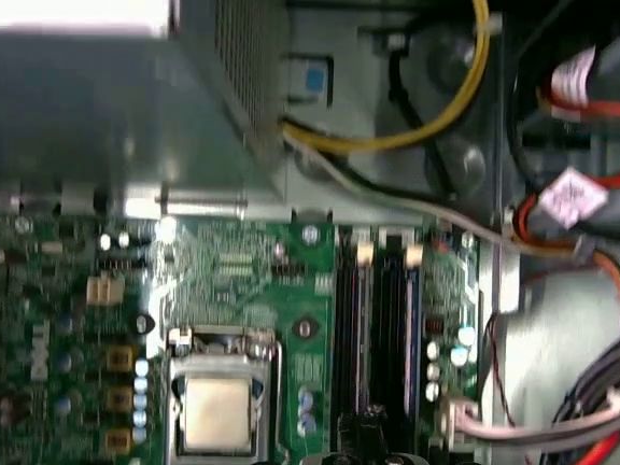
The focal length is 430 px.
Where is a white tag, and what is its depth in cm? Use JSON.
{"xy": [573, 198], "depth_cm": 12.7}
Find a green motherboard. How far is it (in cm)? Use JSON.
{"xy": [135, 327], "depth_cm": 19.5}
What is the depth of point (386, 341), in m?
0.190
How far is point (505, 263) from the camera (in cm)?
20.5
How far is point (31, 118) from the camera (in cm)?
9.3
